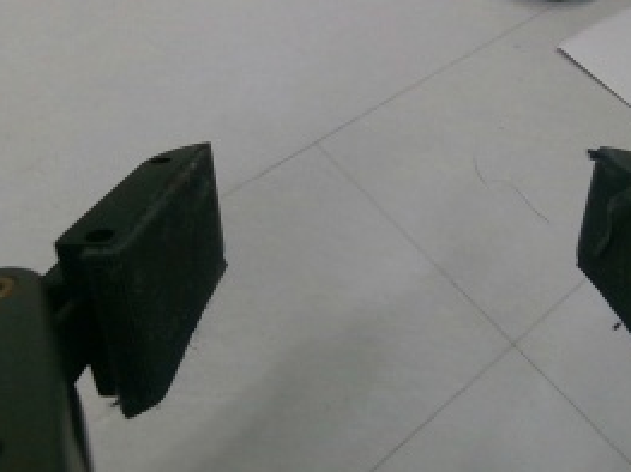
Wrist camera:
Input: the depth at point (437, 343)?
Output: Seen from the camera, point (437, 343) lies at a depth of 14.1cm.
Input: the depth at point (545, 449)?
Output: Seen from the camera, point (545, 449) lies at a depth of 12.5cm.
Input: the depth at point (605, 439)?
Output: Seen from the camera, point (605, 439) lies at a depth of 12.4cm.
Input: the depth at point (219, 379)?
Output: Seen from the camera, point (219, 379) lies at a depth of 14.0cm.
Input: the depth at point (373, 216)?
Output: Seen from the camera, point (373, 216) lies at a depth of 16.4cm.
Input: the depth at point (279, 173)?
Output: Seen from the camera, point (279, 173) lies at a depth of 17.4cm.
